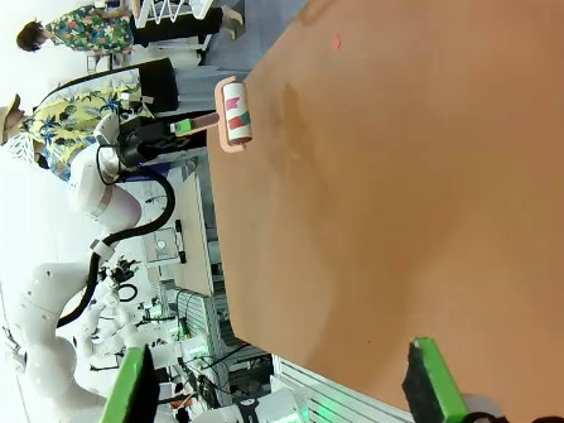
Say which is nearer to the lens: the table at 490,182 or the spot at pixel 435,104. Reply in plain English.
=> That would be the table at 490,182.
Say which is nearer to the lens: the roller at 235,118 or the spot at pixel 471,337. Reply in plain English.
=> That would be the spot at pixel 471,337.
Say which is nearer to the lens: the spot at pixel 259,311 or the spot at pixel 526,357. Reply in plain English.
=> That would be the spot at pixel 526,357.
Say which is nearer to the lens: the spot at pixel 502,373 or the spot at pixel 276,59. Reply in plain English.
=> That would be the spot at pixel 502,373.
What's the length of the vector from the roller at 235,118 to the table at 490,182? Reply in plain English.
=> About 50.7 centimetres.
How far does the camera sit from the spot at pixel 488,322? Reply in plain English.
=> I'd estimate 40.2 centimetres.
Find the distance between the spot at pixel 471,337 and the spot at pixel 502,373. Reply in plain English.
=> Roughly 5.3 centimetres.
